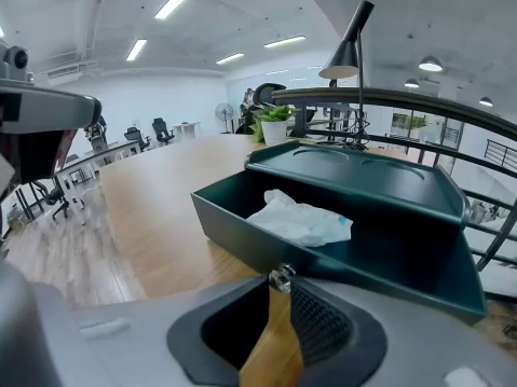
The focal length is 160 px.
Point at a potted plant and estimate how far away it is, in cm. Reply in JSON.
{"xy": [273, 118], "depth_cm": 59.1}
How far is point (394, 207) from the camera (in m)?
0.125
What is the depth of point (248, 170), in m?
0.213
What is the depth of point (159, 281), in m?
0.130
